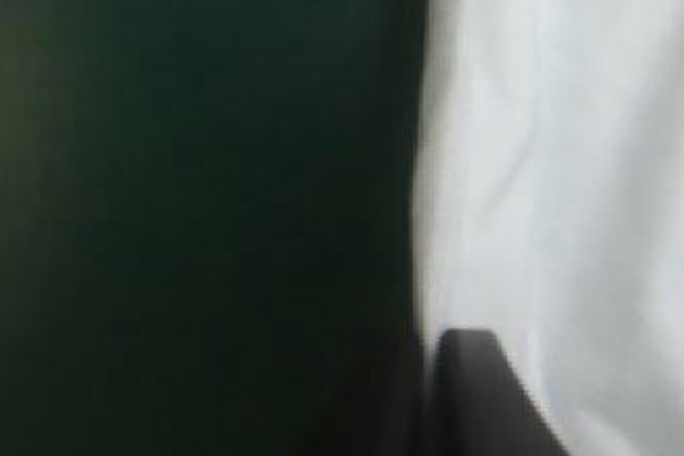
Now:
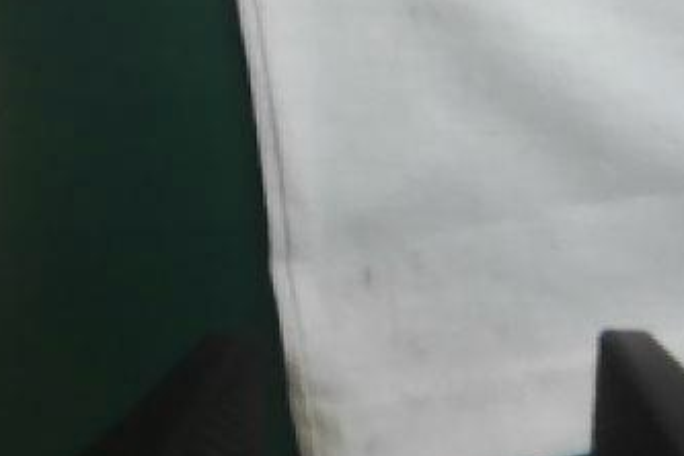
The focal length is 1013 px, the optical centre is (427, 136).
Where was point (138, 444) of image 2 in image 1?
on the gripper
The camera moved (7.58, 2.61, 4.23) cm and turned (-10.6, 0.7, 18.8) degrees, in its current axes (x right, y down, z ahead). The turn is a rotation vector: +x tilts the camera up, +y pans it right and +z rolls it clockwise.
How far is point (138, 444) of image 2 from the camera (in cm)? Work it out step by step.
In image 1: it moves with the camera, so can't triangulate
Depth by eye ≈ 8.9 cm
